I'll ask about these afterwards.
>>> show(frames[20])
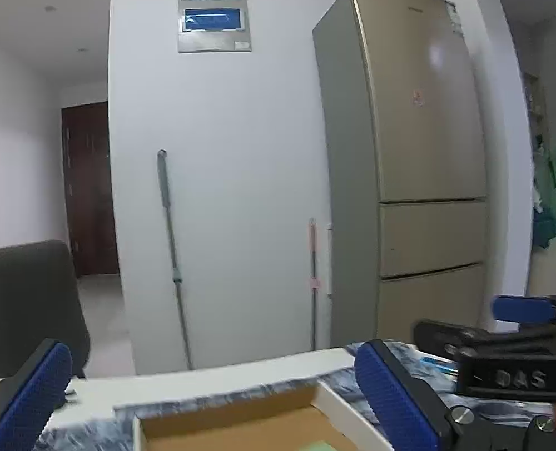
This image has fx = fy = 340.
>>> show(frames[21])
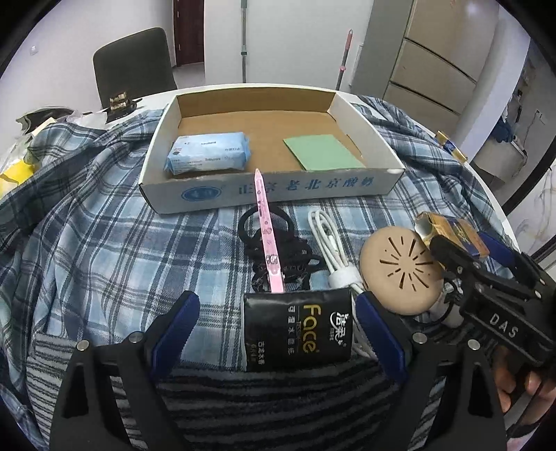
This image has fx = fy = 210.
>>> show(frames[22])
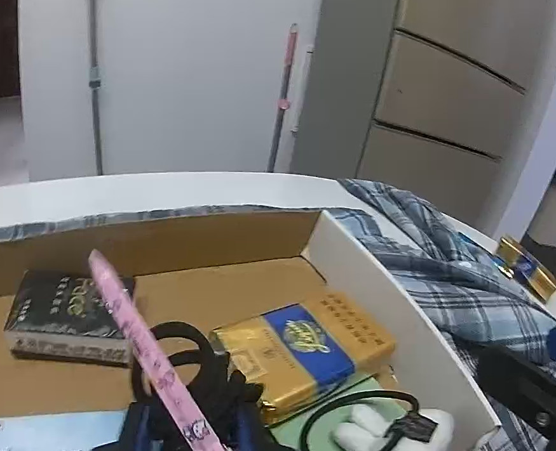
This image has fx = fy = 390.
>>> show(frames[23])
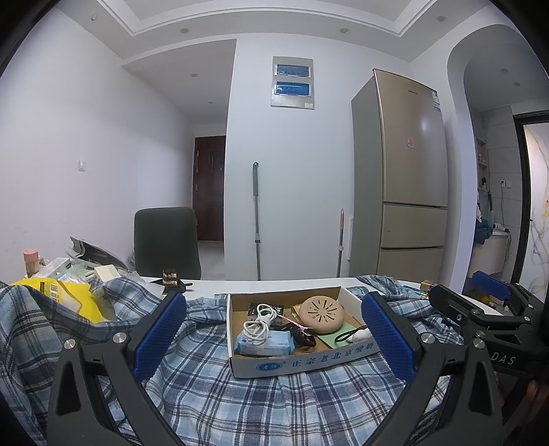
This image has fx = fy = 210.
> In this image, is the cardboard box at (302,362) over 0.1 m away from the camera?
yes
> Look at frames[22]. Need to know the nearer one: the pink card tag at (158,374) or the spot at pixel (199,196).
pink card tag at (158,374)
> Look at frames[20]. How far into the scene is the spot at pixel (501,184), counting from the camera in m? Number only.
1.34
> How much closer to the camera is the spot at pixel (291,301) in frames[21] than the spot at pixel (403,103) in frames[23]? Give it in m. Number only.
0.79
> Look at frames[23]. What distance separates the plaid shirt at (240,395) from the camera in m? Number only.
0.20
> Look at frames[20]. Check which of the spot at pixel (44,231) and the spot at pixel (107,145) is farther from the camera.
spot at pixel (107,145)
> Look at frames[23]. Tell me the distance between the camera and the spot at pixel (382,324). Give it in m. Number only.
0.09
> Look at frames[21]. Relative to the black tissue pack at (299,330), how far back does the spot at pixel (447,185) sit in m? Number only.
0.12
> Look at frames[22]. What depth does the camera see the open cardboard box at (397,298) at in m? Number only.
0.22
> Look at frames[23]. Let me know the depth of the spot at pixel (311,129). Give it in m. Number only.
1.41
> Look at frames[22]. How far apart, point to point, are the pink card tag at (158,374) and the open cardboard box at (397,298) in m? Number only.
0.16
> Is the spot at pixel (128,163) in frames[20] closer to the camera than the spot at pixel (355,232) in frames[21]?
no
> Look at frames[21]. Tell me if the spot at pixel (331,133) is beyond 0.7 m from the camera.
no
